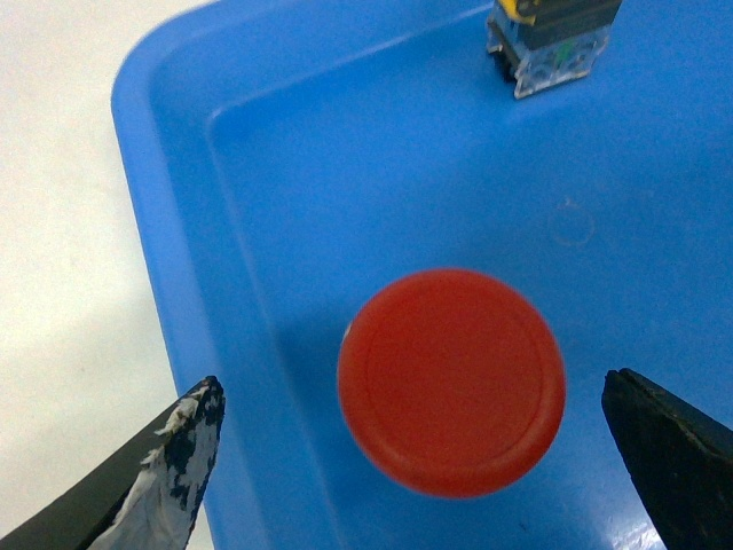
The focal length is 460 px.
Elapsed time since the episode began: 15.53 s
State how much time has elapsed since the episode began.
15.53 seconds have elapsed since the episode began.

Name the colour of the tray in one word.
Blue

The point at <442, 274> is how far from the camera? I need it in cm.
About 8.6 centimetres

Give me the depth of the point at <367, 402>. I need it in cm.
About 7.7 centimetres

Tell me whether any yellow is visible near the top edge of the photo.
Yes, there is some yellow on the small object at the top edge.

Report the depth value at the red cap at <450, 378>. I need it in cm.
About 7.8 centimetres

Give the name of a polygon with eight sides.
An octagon

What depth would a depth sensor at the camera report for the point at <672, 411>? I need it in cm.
About 8.6 centimetres

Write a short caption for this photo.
A round red object rests in a blue tray between two dark gripper fingers.

